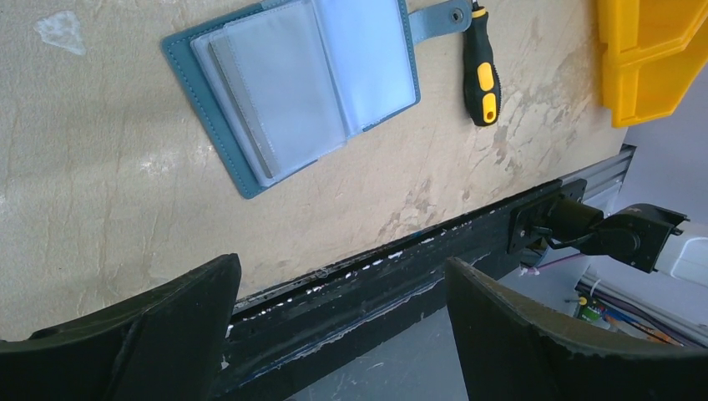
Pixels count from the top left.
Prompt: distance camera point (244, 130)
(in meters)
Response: 0.21 meters.

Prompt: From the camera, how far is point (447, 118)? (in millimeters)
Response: 332 millimeters.

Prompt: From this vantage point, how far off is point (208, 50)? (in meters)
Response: 0.18 meters.

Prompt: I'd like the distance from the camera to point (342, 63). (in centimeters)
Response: 23 centimeters.

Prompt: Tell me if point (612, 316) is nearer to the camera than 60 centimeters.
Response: No.

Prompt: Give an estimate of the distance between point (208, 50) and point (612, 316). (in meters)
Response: 0.93 meters.

